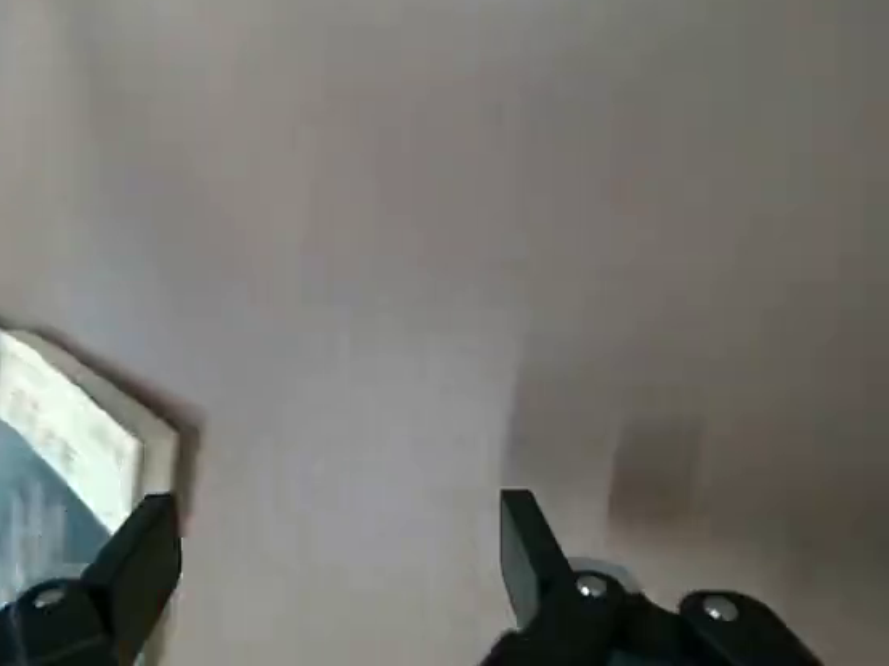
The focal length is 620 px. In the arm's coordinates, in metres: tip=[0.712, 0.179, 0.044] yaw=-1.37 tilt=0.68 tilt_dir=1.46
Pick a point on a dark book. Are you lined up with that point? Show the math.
Dark book: at (23, 458)
Going straight down, the gripper lands at: (438, 470)
Error right in the image ≈ -0.257 m
Error up in the image ≈ -0.024 m
Image right, in the arm's axes = (cos(yaw), sin(yaw)) = (cos(-1.37), sin(-1.37)) = (0.199, -0.980)
Image up, in the arm's axes = (-sin(yaw), cos(yaw)) = (0.980, 0.199)
Move = error right × image right + error up × image up = -0.257 × (0.199, -0.980) + (-0.024) × (0.980, 0.199) = (-0.075, 0.247) m
New position = tip + move = (0.712, 0.179) + (-0.075, 0.247) = (0.637, 0.426) m
Distance to move = √((-0.075)² + 0.247²) = 0.258 m
Lined up (within 0.02 m)? 0.258 ≥ 0.02, so no
